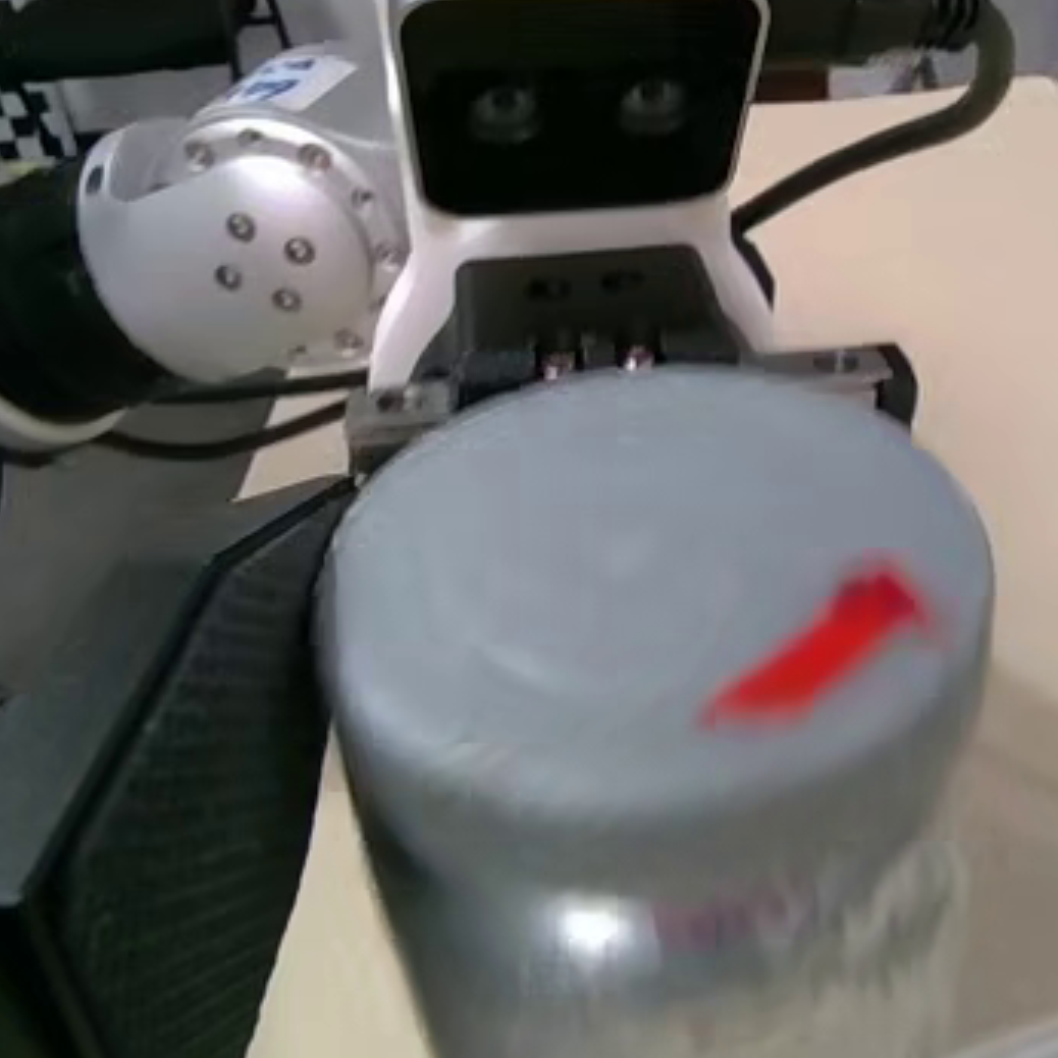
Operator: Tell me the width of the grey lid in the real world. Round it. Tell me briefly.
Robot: I'd say 5 cm.
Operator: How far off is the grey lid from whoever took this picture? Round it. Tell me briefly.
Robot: Close to 8 cm.
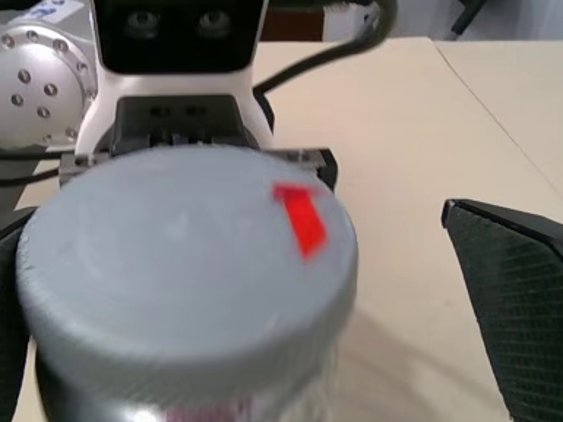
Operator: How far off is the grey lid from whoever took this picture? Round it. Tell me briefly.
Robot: Close to 8 cm.
